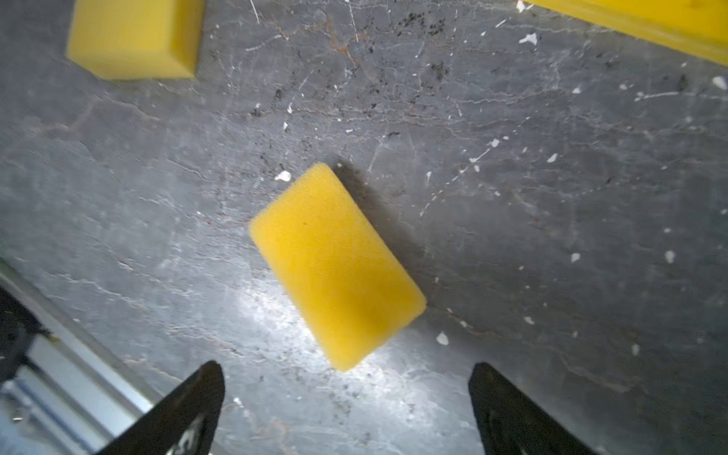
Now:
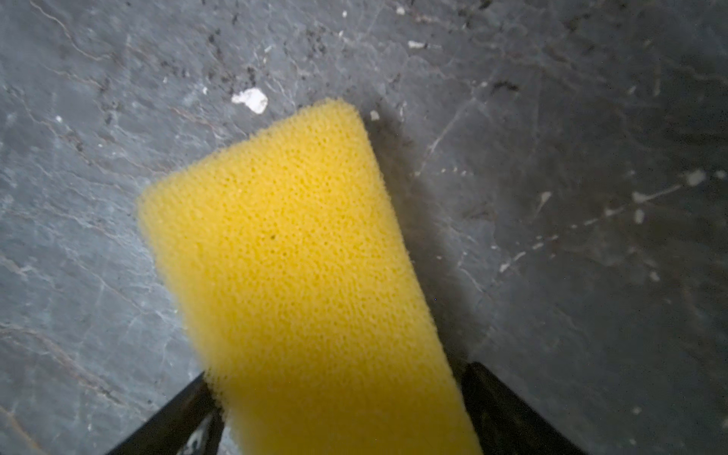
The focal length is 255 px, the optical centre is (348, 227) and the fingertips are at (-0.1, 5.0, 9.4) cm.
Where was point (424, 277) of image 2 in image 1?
[383, 230]
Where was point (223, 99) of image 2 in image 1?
[271, 180]
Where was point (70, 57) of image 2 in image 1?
[202, 184]
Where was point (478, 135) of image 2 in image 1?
[388, 157]
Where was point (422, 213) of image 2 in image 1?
[374, 200]
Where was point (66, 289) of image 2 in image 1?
[208, 296]
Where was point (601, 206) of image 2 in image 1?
[457, 169]
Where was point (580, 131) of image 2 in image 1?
[433, 141]
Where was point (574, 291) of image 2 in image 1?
[461, 214]
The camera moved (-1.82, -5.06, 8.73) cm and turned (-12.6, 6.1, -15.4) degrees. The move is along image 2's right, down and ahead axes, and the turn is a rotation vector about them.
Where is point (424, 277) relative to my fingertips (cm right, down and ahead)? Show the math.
Match in image 1: (383, 230)
Lens distortion: small
Corrected for the turn = (383, 230) rotated by (12.6, -6.1, 15.4) degrees = (362, 180)
Disparity in y = 180 - 277 = -97 px
Pixels from centre = 180 - 227 = -47 px
Depth = (focal length * move down - pixels from centre * move ahead) / disparity = (255 * (-5.06) - (-47) * 8.73) / (-97) = (-1290.3 - (-410.31)) / (-97) = -879.99 / (-97) = 9.1 cm
Right of the camera = (x - centre x) * depth / focal length = (424 - 348) * 9.1 / 255 = 2.7 cm
Down from the camera = (y - centre y) * depth / focal length = (277 - 227) * 9.1 / 255 = 1.8 cm
Offset = (right, down, depth) - fingertips = (2.7, 1.8, 9.1) - (-0.1, 5.0, 9.4) = (2.8, -3.2, -0.3) cm
Between the fingers? no
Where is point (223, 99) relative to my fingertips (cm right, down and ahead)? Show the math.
Match in image 1: (271, 180)
Lens distortion: small
Corrected for the turn = (271, 180) rotated by (12.6, -6.1, 15.4) degrees = (258, 90)
Disparity in x = 258 - 223 = 35 px
Pixels from centre = 258 - 348 = -90 px
Depth = (focal length * move right - pixels from centre * move ahead) / disparity = (255 * (-1.82) - (-90) * 8.73) / 35 = (-464.1 - (-785.7)) / 35 = 321.6 / 35 = 9.2 cm
Right of the camera: about -4.5 cm
Down from the camera: about -4.3 cm
Offset = (right, down, depth) - fingertips = (-4.5, -4.3, 9.2) - (-0.1, 5.0, 9.4) = (-4.4, -9.3, -0.2) cm
Between the fingers? no
